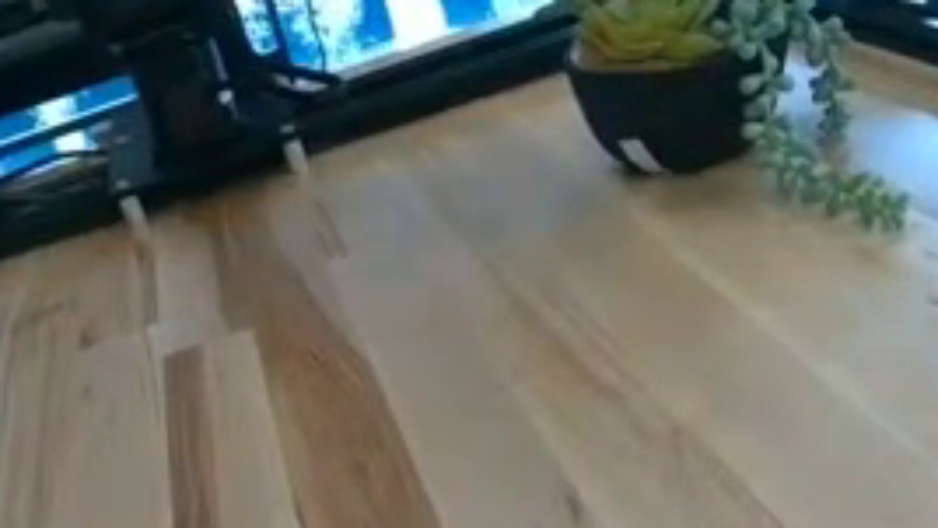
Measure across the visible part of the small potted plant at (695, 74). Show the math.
Actual size: about 11.9 cm
Opposite edges: (584, 107), (846, 31)
Apparent size = sqrt((846 - 584)^2 + (107 - 31)^2) = 273 px
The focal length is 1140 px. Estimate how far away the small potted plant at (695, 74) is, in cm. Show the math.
Depth = focal length * actual size / apparent size = 1140 * 11.9 / 273 = 49.7 cm
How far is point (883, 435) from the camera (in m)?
0.34
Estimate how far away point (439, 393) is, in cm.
43.4
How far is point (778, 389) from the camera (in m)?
0.37
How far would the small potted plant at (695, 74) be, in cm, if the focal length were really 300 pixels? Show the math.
Depth = focal length * actual size / apparent size = 300 * 11.9 / 273 = 13.1 cm
